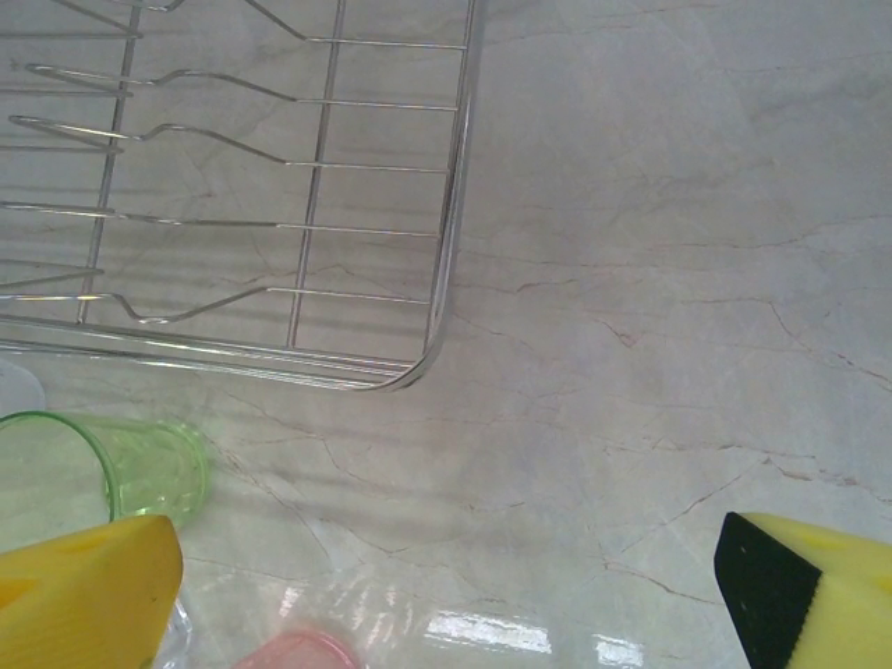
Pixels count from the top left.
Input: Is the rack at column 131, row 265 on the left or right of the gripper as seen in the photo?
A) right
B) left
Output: B
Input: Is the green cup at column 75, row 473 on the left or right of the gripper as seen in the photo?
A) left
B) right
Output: A
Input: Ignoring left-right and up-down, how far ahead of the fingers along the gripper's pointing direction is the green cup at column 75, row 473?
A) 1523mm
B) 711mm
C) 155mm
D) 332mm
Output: C
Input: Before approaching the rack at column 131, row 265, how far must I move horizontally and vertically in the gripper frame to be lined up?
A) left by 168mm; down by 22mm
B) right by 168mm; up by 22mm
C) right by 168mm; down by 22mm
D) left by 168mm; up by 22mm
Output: A
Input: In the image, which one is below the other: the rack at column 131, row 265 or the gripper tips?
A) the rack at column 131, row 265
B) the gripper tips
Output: B
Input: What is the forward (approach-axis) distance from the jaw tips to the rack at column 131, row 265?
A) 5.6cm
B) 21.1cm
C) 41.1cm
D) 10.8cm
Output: B
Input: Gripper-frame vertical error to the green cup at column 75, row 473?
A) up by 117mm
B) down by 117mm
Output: B
